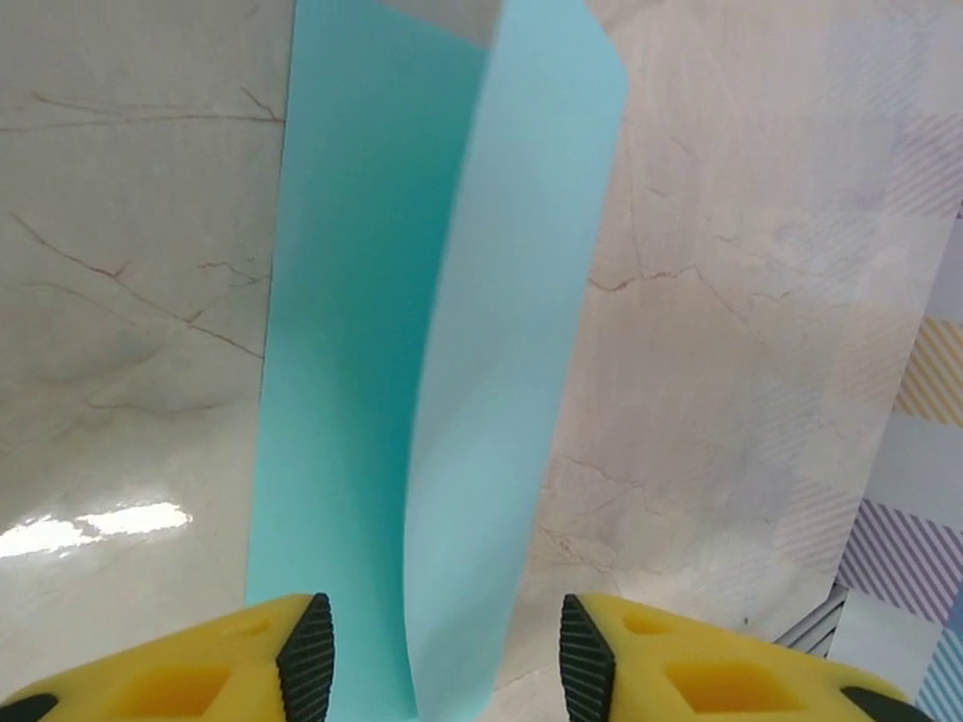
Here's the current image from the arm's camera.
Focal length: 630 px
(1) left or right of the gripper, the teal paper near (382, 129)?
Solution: left
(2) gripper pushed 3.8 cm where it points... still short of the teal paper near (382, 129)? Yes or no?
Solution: yes
